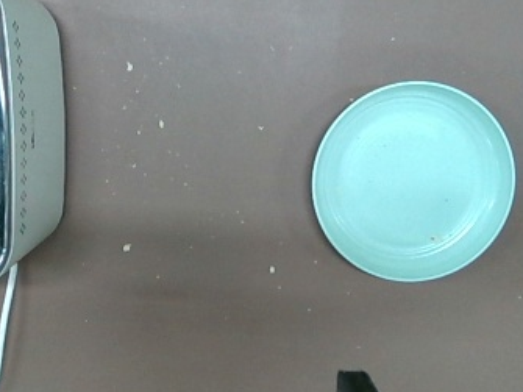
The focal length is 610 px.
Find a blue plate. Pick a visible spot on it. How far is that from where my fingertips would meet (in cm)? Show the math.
Where the fingertips would meet: at (160, 384), depth: about 16.4 cm
Blue plate: at (414, 175), depth: about 60.0 cm
Forward = object depth - fingertip depth = 60.0 - 16.4 = 43.6 cm
Right of the fingertips: about 22.5 cm
Down from the fingertips: about -4.2 cm
Distance = sqrt(forward^2 + right^2 + down^2) = sqrt(43.6^2 + 22.5^2 + (-4.2)^2) = 49.2 cm
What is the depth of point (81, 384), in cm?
64.1
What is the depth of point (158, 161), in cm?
61.3
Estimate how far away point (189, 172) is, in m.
0.61
